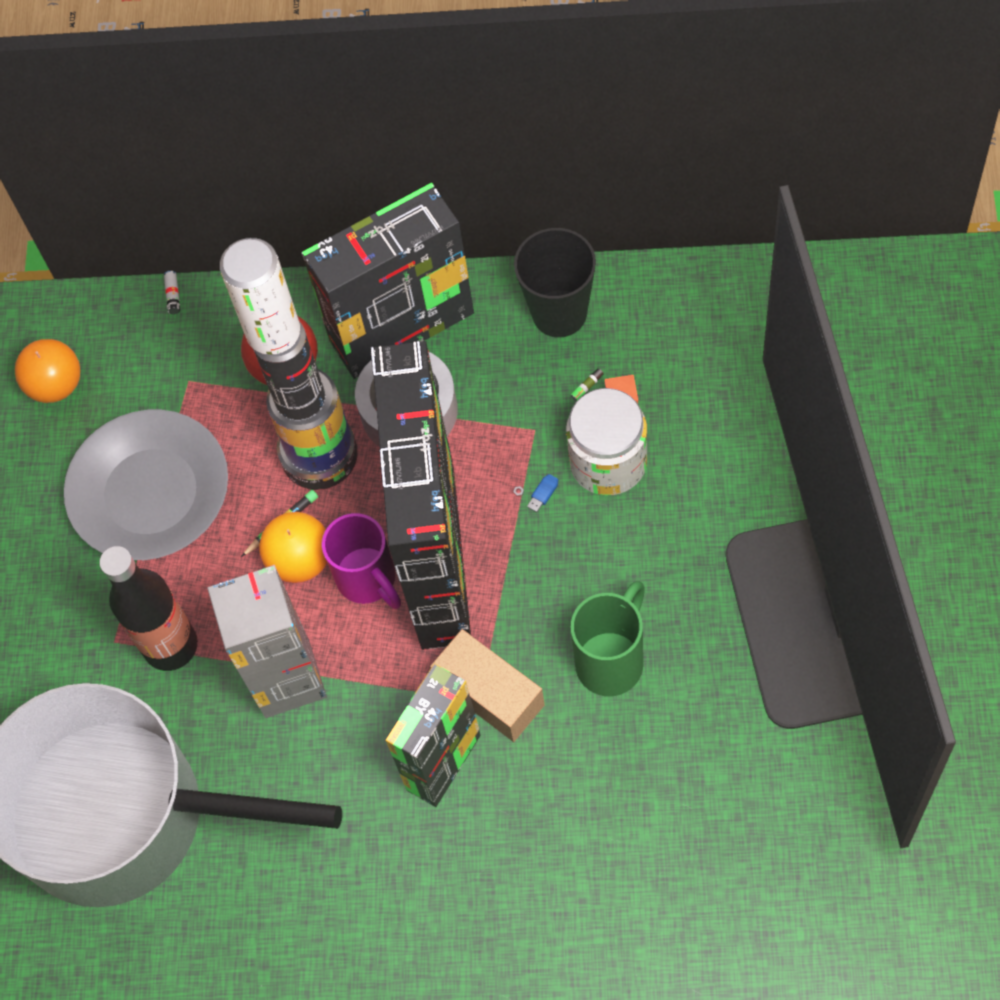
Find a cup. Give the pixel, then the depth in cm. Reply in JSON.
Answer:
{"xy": [556, 275], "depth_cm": 221.7}

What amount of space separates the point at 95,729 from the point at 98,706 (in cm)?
5.6

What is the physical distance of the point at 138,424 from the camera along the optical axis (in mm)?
2193

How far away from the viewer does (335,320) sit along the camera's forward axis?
6.885ft

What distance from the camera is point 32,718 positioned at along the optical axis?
78.33 inches

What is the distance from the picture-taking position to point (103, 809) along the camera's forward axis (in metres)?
2.028

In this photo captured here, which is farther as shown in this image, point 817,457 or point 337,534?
point 337,534

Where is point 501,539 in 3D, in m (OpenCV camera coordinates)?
(0.002, 0.042, 2.123)

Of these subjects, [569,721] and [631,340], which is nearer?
[569,721]

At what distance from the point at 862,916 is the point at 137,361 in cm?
99.9

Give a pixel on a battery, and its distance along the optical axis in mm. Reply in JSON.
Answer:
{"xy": [587, 384], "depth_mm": 2181}

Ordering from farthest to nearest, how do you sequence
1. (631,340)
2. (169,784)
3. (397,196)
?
(397,196)
(631,340)
(169,784)

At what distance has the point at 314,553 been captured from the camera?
207.0cm

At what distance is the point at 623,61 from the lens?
7.406 ft

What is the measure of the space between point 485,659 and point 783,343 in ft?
1.427

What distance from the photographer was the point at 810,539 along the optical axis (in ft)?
6.848

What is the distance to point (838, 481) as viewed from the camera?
71.01 inches

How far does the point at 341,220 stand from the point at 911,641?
1.174 m

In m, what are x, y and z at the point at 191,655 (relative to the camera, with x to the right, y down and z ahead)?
(-0.324, 0.164, 2.088)
